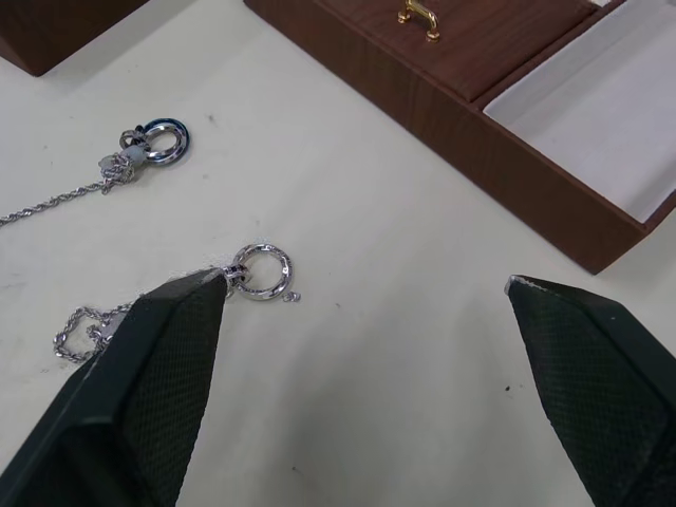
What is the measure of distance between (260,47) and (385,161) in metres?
0.094

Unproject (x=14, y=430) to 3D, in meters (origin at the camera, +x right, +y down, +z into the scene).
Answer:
(-0.097, 0.054, 0.122)

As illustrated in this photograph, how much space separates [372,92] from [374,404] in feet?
0.409

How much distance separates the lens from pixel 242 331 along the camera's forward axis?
13.4cm

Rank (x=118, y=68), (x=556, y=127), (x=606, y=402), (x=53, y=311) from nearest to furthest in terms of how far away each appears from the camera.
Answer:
(x=606, y=402)
(x=53, y=311)
(x=556, y=127)
(x=118, y=68)

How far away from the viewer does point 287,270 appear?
0.464ft

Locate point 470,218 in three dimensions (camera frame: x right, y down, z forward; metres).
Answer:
(0.049, -0.012, 0.153)

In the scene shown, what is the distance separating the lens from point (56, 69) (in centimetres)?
19.6

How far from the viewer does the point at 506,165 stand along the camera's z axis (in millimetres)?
139

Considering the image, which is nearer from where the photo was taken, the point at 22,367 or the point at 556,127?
the point at 22,367

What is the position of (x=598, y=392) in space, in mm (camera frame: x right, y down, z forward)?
(45, 24, 70)

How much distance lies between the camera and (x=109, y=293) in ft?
0.465

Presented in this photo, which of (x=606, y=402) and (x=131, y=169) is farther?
(x=131, y=169)

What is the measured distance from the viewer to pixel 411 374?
0.126m

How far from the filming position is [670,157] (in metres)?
0.160

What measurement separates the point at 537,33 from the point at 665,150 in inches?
2.76

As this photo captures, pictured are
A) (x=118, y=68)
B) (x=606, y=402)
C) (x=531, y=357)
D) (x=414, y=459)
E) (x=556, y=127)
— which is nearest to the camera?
(x=606, y=402)

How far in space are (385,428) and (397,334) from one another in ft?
0.094

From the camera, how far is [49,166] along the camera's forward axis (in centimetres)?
16.9

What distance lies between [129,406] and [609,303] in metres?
0.083

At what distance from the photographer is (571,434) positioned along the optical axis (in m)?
0.078

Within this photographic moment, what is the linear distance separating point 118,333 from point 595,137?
18.3cm
